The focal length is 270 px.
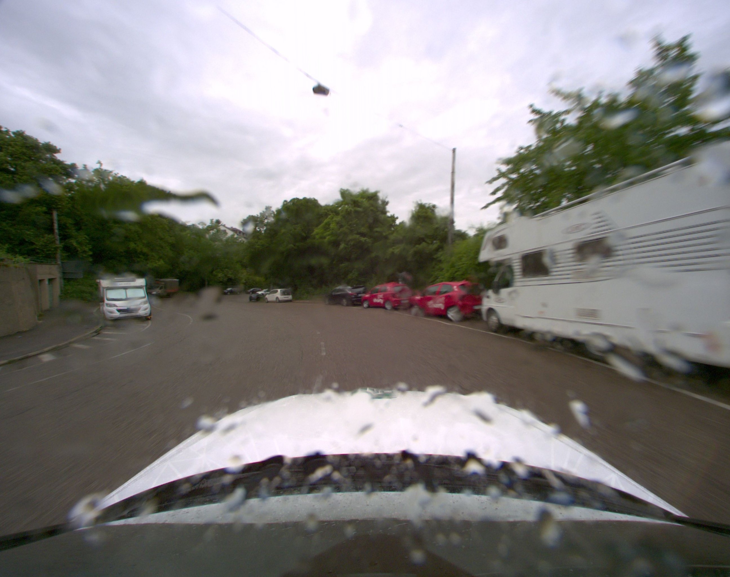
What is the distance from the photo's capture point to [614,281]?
4.39 metres

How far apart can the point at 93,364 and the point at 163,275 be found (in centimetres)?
4976

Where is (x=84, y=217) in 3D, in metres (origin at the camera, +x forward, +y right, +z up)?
(33.93, -35.48, 8.45)

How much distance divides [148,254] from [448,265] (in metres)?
45.3

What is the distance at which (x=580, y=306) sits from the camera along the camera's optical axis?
4998mm

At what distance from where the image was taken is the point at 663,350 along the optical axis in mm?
3809

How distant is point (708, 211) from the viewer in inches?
129

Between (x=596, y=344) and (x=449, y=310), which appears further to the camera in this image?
(x=449, y=310)

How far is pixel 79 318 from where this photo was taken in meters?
17.8

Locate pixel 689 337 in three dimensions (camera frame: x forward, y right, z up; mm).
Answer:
(3509, 4106, -639)

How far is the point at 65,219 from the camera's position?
99.4 feet

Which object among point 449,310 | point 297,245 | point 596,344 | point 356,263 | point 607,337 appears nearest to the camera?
point 607,337

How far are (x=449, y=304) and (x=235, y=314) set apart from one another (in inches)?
540

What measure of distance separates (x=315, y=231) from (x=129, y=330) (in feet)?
62.1

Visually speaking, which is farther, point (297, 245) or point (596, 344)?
point (297, 245)

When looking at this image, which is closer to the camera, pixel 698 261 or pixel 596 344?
pixel 698 261

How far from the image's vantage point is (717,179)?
10.6 ft

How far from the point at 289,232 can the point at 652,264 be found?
30318 millimetres

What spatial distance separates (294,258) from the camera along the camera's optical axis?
30315mm

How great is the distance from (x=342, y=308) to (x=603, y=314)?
47.1 feet

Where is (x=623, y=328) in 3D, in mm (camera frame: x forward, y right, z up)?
(4317, 4005, -657)

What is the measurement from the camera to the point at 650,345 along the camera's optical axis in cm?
393

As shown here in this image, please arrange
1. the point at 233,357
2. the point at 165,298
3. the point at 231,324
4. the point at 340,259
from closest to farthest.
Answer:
the point at 233,357, the point at 231,324, the point at 340,259, the point at 165,298
